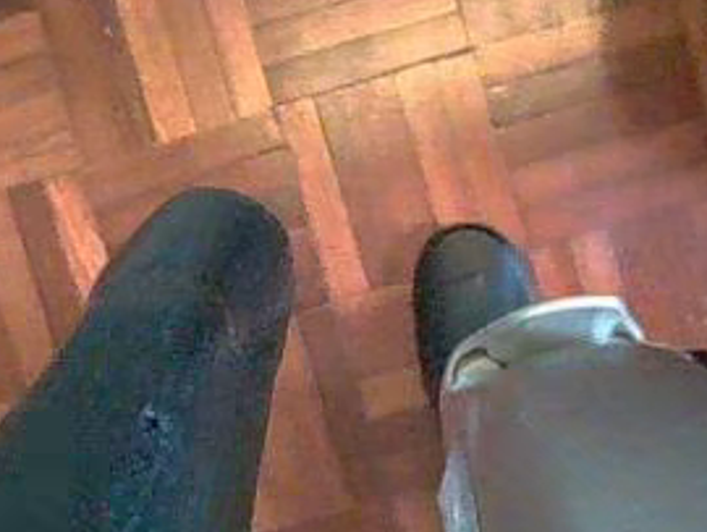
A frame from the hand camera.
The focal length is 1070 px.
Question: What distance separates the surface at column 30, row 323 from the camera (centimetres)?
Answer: 65.5 centimetres

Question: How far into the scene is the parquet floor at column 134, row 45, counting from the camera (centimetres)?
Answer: 63.3 centimetres

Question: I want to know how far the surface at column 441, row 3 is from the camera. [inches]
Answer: 24.2 inches

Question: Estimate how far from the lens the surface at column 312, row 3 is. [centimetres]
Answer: 62.2 centimetres

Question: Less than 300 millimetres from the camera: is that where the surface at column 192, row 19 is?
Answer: no

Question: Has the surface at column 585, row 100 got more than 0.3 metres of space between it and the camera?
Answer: yes

